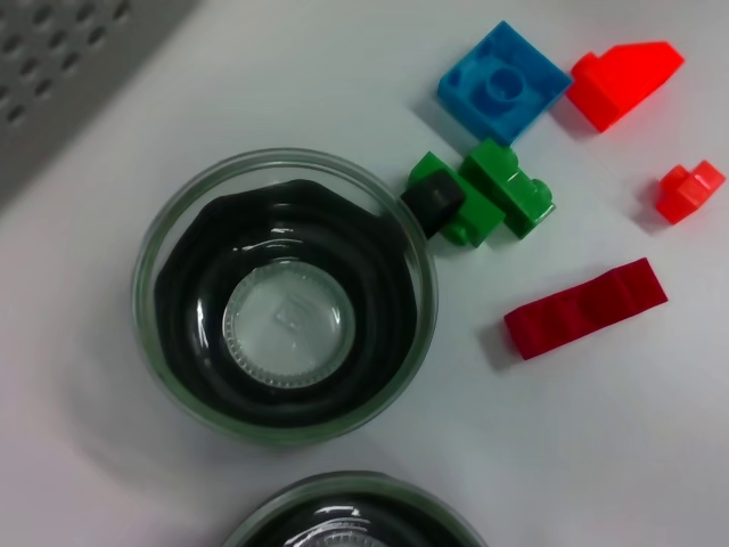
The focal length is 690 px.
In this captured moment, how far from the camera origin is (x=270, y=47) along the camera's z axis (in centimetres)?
24.1

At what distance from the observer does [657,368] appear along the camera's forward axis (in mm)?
222

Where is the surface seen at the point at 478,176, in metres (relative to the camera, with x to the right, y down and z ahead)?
(0.039, -0.033, 0.222)

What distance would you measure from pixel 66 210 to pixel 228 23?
84 mm

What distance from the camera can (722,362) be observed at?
224 millimetres

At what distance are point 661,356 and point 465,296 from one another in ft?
0.213

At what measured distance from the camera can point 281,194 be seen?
202mm

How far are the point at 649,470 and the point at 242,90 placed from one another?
0.179 meters

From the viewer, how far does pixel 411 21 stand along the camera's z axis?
24.7 centimetres

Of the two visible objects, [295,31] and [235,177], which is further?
[295,31]

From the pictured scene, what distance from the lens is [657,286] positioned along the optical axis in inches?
8.49

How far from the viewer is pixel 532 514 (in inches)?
8.23

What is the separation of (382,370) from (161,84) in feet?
0.402

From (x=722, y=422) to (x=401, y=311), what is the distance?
0.357 feet

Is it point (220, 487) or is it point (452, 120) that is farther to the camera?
point (452, 120)

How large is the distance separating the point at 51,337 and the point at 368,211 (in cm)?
10.4

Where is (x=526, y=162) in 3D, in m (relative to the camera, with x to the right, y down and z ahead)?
(0.058, -0.039, 0.237)

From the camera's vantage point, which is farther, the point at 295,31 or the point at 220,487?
the point at 295,31

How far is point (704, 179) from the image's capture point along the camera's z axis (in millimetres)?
223

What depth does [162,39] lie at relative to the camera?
0.742 feet

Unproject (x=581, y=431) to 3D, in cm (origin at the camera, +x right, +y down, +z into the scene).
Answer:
(6.9, 4.7, 21.6)
